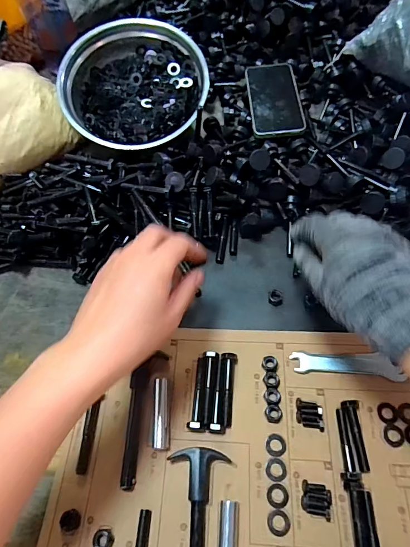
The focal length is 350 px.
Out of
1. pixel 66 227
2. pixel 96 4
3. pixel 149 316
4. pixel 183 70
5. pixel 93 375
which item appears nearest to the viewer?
pixel 93 375

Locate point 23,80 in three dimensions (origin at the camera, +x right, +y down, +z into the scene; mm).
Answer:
(-259, -275, 504)

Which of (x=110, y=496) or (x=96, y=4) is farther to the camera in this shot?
(x=96, y=4)

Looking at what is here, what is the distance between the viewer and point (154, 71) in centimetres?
55.7

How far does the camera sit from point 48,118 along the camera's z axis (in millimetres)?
516

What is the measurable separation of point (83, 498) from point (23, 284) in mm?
258

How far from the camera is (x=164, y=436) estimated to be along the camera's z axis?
0.340 metres

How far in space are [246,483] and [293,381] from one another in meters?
0.105

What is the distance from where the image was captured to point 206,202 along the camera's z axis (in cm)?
45.3

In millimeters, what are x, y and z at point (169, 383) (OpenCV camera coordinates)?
(-38, 116, 373)

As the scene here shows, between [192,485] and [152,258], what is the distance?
0.205 m

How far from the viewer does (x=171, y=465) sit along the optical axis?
0.335 meters

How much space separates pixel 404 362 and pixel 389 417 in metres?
0.117

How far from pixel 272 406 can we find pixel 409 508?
5.48 inches

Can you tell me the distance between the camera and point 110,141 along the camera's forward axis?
516 millimetres

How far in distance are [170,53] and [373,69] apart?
12.33 inches

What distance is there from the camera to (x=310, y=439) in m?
0.340

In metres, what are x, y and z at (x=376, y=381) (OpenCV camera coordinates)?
(0.175, 0.110, 0.362)

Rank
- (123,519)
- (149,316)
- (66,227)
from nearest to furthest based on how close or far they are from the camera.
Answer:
(149,316) → (123,519) → (66,227)

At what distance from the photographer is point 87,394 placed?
9.32 inches

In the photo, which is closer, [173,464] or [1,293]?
[173,464]

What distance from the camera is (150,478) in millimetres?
331
